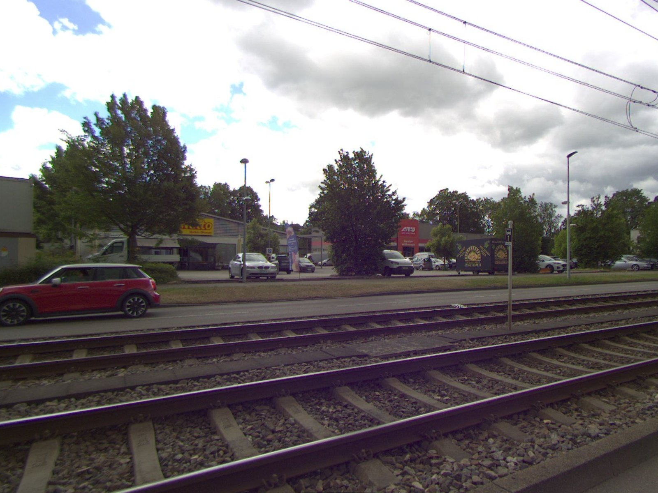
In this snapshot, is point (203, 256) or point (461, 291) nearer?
point (461, 291)

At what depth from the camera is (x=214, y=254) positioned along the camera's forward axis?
43927mm

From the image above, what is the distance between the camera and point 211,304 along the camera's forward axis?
42.8 ft

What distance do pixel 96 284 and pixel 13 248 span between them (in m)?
11.7

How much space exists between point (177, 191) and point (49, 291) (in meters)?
9.50

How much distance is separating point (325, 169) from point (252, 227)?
1503cm

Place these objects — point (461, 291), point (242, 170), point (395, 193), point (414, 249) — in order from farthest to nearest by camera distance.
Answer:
point (414, 249)
point (395, 193)
point (242, 170)
point (461, 291)

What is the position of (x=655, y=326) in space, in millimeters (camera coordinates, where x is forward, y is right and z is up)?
(7704, 6383, -1501)

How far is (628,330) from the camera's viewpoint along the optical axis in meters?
7.41

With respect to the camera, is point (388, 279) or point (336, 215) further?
point (336, 215)

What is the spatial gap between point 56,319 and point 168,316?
2.68 m

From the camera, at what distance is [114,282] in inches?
425

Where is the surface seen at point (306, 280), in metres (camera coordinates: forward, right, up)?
(19.25, -1.07, -1.55)

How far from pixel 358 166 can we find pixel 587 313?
56.8 feet

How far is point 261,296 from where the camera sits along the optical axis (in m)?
15.7

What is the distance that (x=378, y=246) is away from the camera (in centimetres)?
2559

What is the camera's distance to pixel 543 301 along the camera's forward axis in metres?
11.9

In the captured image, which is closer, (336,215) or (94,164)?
(94,164)

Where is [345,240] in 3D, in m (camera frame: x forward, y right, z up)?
(25.21, 1.06, 0.38)

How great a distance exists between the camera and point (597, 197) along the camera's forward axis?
137 ft

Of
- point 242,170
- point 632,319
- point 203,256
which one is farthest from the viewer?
point 203,256

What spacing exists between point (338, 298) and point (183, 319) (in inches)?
264

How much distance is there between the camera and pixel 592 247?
133ft
